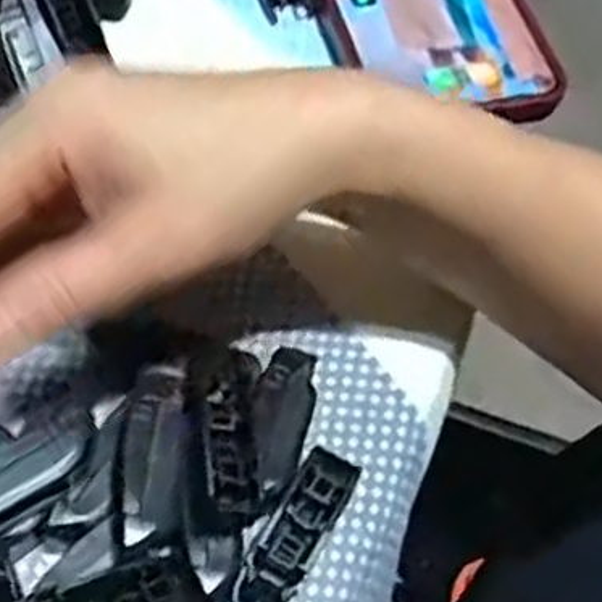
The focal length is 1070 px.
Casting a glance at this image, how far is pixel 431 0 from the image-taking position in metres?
0.43

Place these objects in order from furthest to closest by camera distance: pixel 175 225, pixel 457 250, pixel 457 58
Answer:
pixel 457 58, pixel 457 250, pixel 175 225

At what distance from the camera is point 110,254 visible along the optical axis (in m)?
0.27

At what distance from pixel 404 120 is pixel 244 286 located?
9.6cm

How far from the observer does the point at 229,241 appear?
276 millimetres

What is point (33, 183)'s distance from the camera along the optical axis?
0.891 feet

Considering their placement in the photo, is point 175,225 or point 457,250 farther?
point 457,250

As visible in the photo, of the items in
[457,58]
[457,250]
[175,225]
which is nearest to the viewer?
[175,225]

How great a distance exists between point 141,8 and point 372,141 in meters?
0.18

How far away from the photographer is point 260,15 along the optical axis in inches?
17.04

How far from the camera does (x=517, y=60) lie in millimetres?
416

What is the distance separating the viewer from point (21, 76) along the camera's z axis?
373 mm

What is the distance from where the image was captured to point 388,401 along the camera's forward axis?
344mm

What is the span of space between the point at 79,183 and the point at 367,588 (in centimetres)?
14.4

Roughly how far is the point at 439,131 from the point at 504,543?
244mm

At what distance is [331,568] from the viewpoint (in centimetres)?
30.9

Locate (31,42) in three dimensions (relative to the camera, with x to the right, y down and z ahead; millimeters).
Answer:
(-93, -89, 373)

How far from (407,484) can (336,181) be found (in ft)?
0.34

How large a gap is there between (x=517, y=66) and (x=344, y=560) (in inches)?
7.92

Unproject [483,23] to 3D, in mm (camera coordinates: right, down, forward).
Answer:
(67, -103, 426)

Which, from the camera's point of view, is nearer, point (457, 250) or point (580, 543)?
point (457, 250)

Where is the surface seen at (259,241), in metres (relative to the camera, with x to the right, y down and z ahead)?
(-0.011, -0.015, 0.279)
